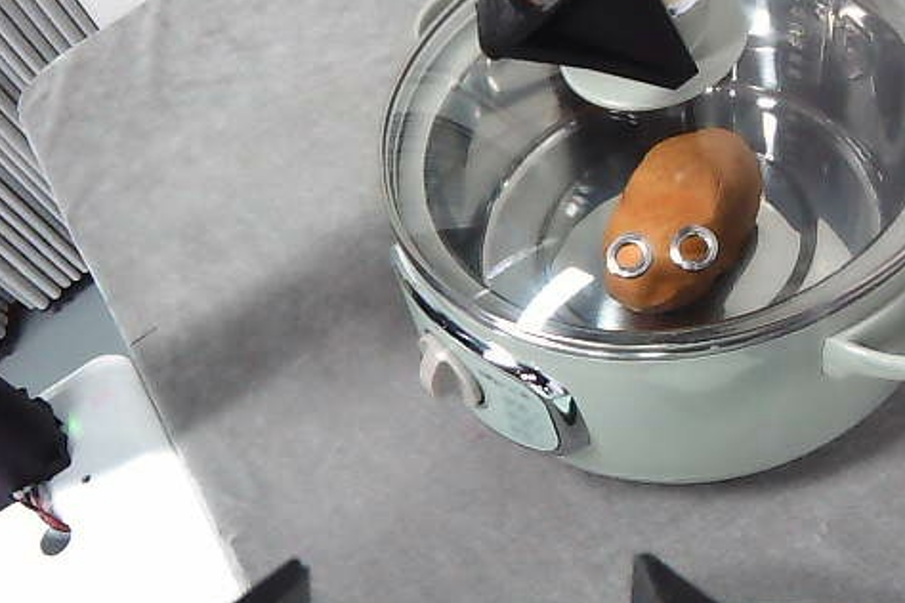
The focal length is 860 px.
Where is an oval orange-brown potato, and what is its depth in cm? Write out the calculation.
Pixel: (699, 182)
Opposite edges: (642, 310), (727, 130)
Span in pixels = √((727 - 642)² + (310 - 130)²) = 199 px
Physical span ≈ 9.0 cm
Depth = focal length × physical span / span in pixels = 860 × 9.0 / 199 = 38.9 cm
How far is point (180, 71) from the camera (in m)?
0.673
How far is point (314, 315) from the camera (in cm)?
52.3
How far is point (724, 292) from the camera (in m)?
0.405
